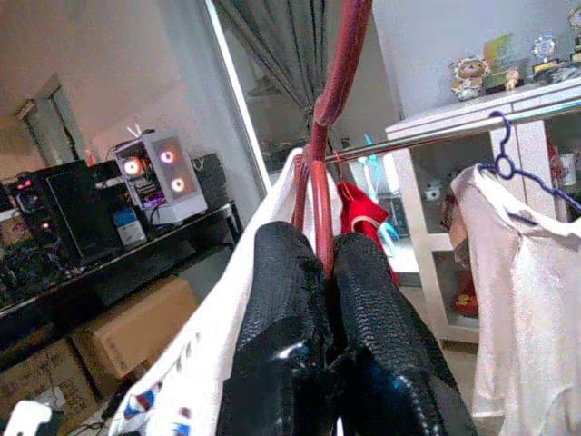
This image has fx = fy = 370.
The distance from the camera to the spot at pixel (x=521, y=139) is 95 centimetres.
Measured from the camera, the spot at pixel (x=320, y=229) is 9 centimetres away.
Straight-line distance, the spot at pixel (x=403, y=200) to the spot at pixel (x=556, y=417): 76 centimetres.
